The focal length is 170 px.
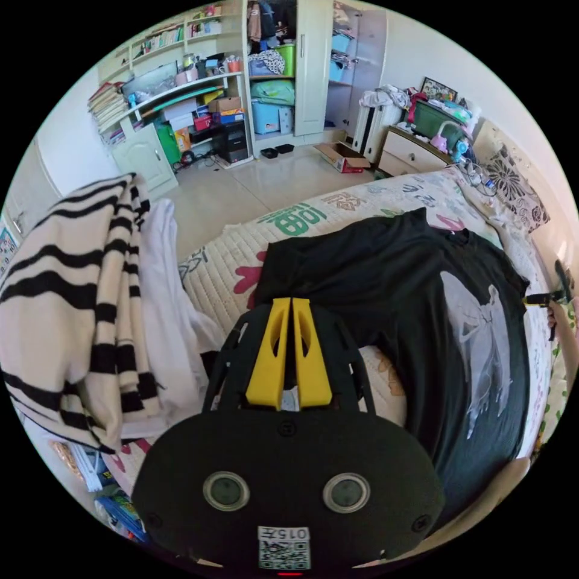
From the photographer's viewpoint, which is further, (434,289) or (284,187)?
(284,187)

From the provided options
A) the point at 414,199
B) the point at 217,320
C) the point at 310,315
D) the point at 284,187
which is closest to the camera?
the point at 310,315

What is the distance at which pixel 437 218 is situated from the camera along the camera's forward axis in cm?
29.1

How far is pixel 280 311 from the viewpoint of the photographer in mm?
107

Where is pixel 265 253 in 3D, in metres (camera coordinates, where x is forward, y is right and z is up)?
(0.227, -0.039, 0.058)

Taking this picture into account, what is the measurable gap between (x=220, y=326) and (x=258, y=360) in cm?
12.9

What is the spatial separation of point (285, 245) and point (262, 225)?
7.2 cm

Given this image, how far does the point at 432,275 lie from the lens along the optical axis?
0.688 ft

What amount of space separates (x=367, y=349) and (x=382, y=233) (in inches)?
6.93

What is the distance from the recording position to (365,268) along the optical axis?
20.7cm

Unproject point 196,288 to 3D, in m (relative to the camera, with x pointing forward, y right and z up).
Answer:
(0.206, -0.130, 0.009)

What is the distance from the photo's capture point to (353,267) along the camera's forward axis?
0.205 meters

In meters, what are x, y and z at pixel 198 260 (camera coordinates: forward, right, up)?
(0.229, -0.143, 0.052)

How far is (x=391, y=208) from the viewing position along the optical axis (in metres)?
0.289

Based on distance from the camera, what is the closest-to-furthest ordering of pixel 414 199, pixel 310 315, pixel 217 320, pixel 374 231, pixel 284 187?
1. pixel 310 315
2. pixel 217 320
3. pixel 374 231
4. pixel 414 199
5. pixel 284 187

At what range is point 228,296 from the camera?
0.199 metres

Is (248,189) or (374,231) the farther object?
(248,189)

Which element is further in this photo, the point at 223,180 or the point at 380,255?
the point at 223,180

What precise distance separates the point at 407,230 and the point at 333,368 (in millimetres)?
288

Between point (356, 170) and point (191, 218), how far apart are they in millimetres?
1274

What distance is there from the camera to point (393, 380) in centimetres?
15.6

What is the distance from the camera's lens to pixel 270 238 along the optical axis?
0.790 feet

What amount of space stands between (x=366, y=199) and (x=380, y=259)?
0.561ft
